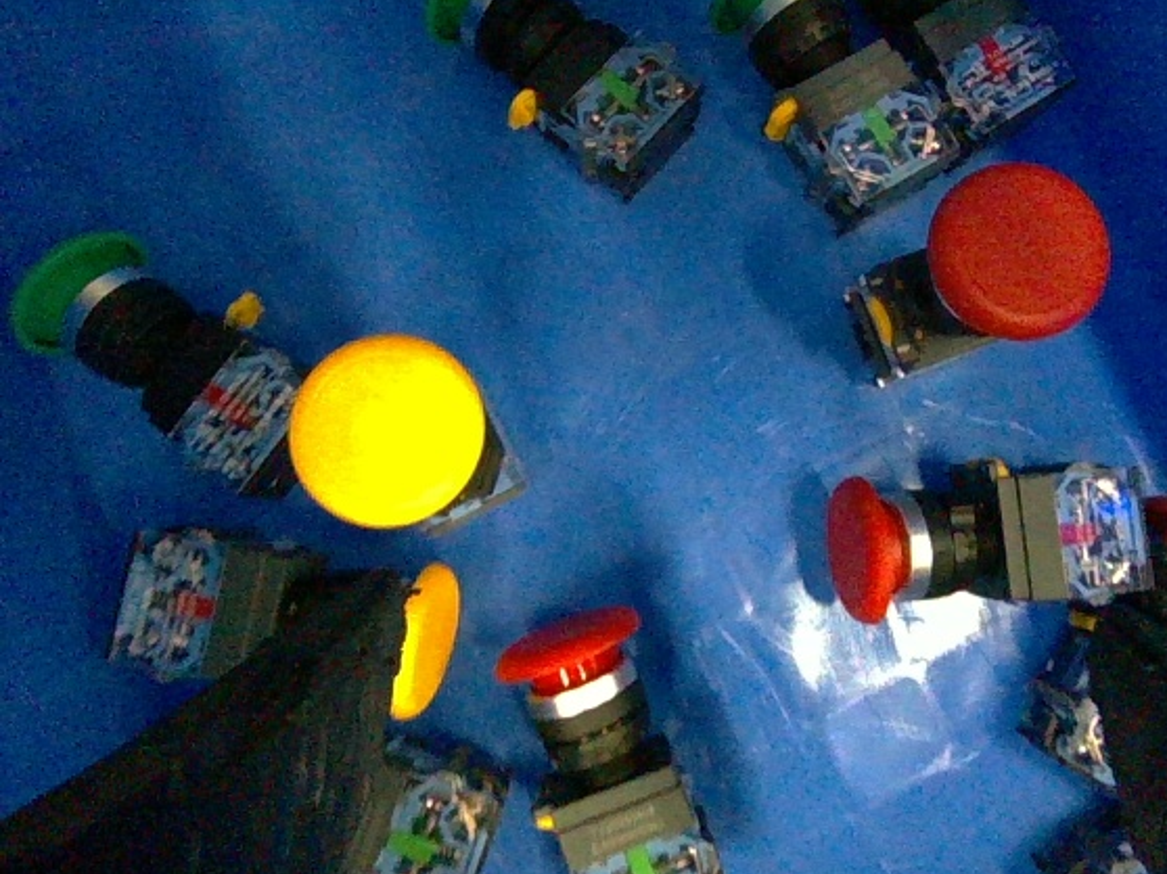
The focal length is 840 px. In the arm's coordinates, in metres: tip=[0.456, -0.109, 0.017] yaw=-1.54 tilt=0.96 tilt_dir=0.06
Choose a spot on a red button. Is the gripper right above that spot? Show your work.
Red button: pixel (574, 651)
Spot straight below the gripper: (709, 722)
Error right in the picture ≈ -0.033 m
Error up in the picture ≈ 0.012 m
Picture right, in the arm's axes = (cos(yaw), sin(yaw)) = (cos(-1.54), sin(-1.54)) = (0.031, -1.000)
Picture up, in the arm's axes = (-sin(yaw), cos(yaw)) = (1.000, 0.031)
Move = error right × picture right + error up × picture up = -0.033 × (0.031, -1.000) + 0.012 × (1.000, 0.031) = (0.011, 0.033) m
Goal = tip + move = (0.456, -0.109) + (0.011, 0.033) = (0.467, -0.076) m
Length of the move = √(0.011² + 0.033²) = 0.035 m
Lined up (within 0.02 m)? 0.035 ≥ 0.02, so no
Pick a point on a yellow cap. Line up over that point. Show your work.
Yellow cap: pixel (387, 410)
Spot straight below the gripper: (709, 722)
Error right in the picture ≈ -0.065 m
Error up in the picture ≈ 0.046 m
Picture right, in the arm's axes = (cos(yaw), sin(yaw)) = (cos(-1.54), sin(-1.54)) = (0.031, -1.000)
Picture up, in the arm's axes = (-sin(yaw), cos(yaw)) = (1.000, 0.031)
Move = error right × picture right + error up × picture up = -0.065 × (0.031, -1.000) + 0.046 × (1.000, 0.031) = (0.044, 0.066) m
Goal = tip + move = (0.456, -0.109) + (0.044, 0.066) = (0.500, -0.043) m
Length of the move = √(0.044² + 0.066²) = 0.079 m
Lined up already (within 0.02 m)? 0.079 ≥ 0.02, so no
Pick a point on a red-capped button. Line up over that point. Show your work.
Red-capped button: pixel (1019, 243)
Spot straight below the gripper: (709, 722)
Error right in the picture ≈ 0.061 m
Error up in the picture ≈ 0.084 m
Picture right, in the arm's axes = (cos(yaw), sin(yaw)) = (cos(-1.54), sin(-1.54)) = (0.031, -1.000)
Picture up, in the arm's axes = (-sin(yaw), cos(yaw)) = (1.000, 0.031)
Move = error right × picture right + error up × picture up = 0.061 × (0.031, -1.000) + 0.084 × (1.000, 0.031) = (0.086, -0.058) m
Goal = tip + move = (0.456, -0.109) + (0.086, -0.058) = (0.542, -0.167) m
Length of the move = √(0.086² + (-0.058)²) = 0.104 m
Lined up already (within 0.02 m)? 0.104 ≥ 0.02, so no
